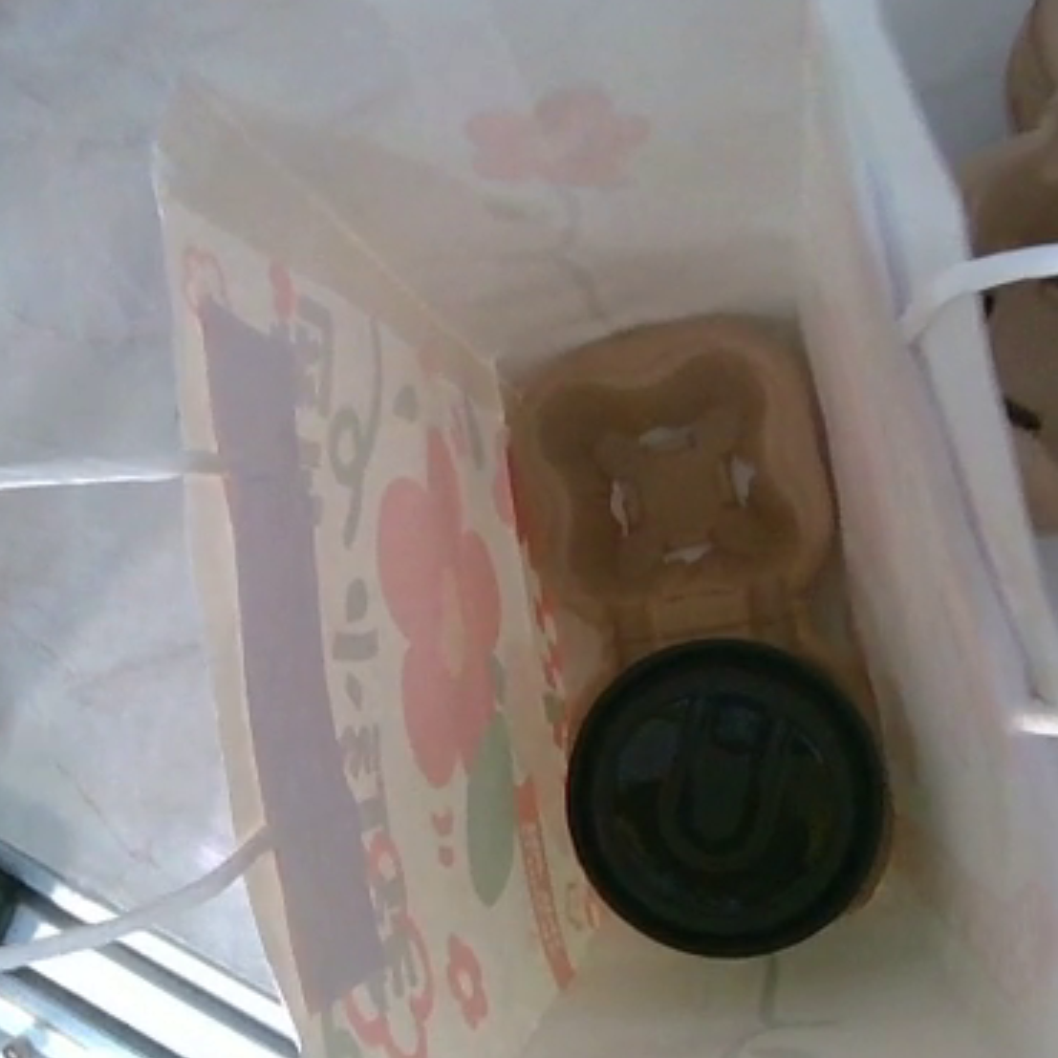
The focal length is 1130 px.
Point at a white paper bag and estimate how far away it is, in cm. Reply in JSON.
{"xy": [586, 127], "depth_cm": 24.3}
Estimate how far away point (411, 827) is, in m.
0.264
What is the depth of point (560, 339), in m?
0.392
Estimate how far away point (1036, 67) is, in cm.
34.5
